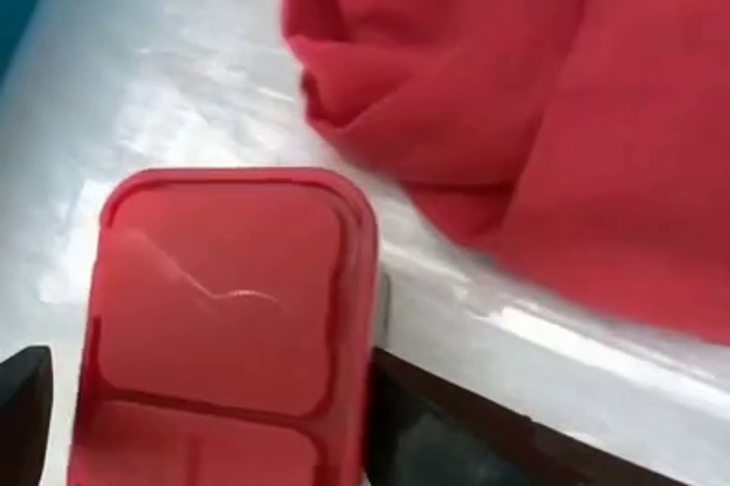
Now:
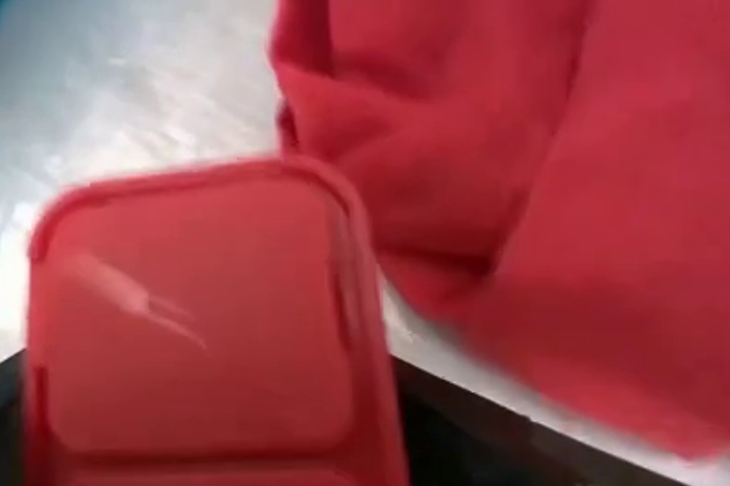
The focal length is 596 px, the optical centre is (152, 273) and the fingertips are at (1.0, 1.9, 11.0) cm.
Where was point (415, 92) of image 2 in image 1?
[427, 39]
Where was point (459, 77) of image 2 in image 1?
[468, 19]
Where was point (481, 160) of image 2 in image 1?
[495, 95]
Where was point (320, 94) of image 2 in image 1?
[334, 58]
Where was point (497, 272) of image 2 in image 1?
[516, 202]
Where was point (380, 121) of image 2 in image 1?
[396, 72]
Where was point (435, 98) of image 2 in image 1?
[447, 42]
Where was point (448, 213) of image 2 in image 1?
[468, 150]
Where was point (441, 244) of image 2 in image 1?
[463, 179]
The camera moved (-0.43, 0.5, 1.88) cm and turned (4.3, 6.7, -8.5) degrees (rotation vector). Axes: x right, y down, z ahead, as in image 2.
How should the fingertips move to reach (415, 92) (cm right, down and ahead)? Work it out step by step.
Match in image 1: (427, 39)
Lens distortion: small
With the camera's turn undone = (427, 39) rotated by (-4.3, -6.7, 8.5) degrees = (367, 134)
Disparity in x = 367 - 415 = -48 px
Pixels from centre = 367 - 152 = 215 px
Depth = (focal length * move right - pixels from centre * move ahead) / disparity = (596 * (-0.43) - 215 * 1.88) / (-48) = (-256.28 - 404.2) / (-48) = -660.48 / (-48) = 13.8 cm
Right of the camera = (x - centre x) * depth / focal length = (415 - 152) * 13.8 / 596 = 6.1 cm
Down from the camera = (y - centre y) * depth / focal length = (92 - 273) * 13.8 / 596 = -4.2 cm
Offset = (right, down, depth) - fingertips = (6.1, -4.2, 13.8) - (1.0, 1.9, 11.0) = (5.1, -6.1, 2.8) cm
If I closed now, would that point be between the fingertips? no
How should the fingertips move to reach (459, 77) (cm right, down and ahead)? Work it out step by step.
Match in image 1: (468, 19)
Lens distortion: small
With the camera's turn undone = (468, 19) rotated by (-4.3, -6.7, 8.5) degrees = (405, 122)
Disparity in x = 405 - 459 = -54 px
Pixels from centre = 405 - 152 = 253 px
Depth = (focal length * move right - pixels from centre * move ahead) / disparity = (596 * (-0.43) - 253 * 1.88) / (-54) = (-256.28 - 475.64) / (-54) = -731.92 / (-54) = 13.6 cm
Right of the camera = (x - centre x) * depth / focal length = (459 - 152) * 13.6 / 596 = 7.0 cm
Down from the camera = (y - centre y) * depth / focal length = (77 - 273) * 13.6 / 596 = -4.5 cm
Offset = (right, down, depth) - fingertips = (7.0, -4.5, 13.6) - (1.0, 1.9, 11.0) = (6.0, -6.4, 2.6) cm
If I closed now, would that point be between the fingertips? no
